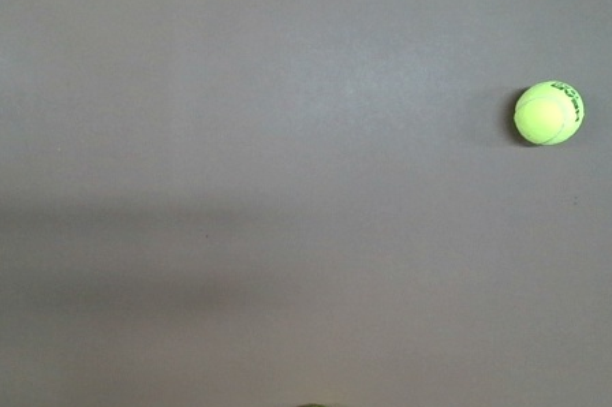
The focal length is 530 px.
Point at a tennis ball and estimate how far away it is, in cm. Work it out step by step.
Pixel: (551, 112)
Opposite edges: (549, 81), (549, 144)
Span in pixels = 144 - 81 = 63 px
Physical span ≈ 6.5 cm
Depth = focal length · physical span / span in pixels = 530 · 6.5 / 63 = 54.7 cm
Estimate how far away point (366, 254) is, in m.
0.632
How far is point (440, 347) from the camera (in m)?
0.652
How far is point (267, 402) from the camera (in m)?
0.671
